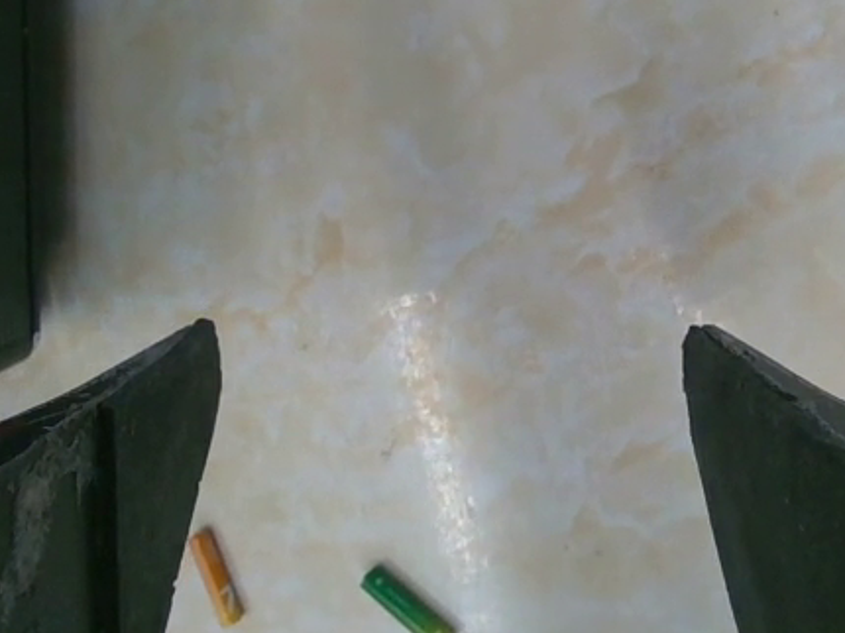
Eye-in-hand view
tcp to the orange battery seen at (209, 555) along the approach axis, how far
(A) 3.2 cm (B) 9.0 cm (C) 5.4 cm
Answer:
(C)
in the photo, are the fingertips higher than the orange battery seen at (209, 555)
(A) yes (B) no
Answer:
(A)
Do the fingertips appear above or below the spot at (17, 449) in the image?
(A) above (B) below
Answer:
(A)
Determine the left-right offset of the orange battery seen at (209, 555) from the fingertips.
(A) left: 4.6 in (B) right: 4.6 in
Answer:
(A)
